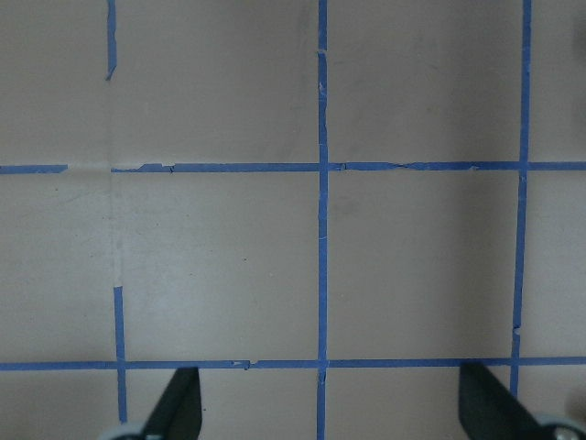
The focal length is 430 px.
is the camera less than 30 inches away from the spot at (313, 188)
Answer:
Yep
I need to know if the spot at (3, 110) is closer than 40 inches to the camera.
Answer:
Yep
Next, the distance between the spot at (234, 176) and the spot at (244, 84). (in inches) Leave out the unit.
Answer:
4
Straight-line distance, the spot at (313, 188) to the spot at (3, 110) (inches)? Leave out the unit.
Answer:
15
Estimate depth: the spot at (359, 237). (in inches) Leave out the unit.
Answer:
20
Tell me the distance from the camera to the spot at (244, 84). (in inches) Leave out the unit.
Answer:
20
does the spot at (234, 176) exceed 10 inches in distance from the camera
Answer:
Yep
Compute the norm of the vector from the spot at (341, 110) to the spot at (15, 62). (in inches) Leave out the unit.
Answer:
15
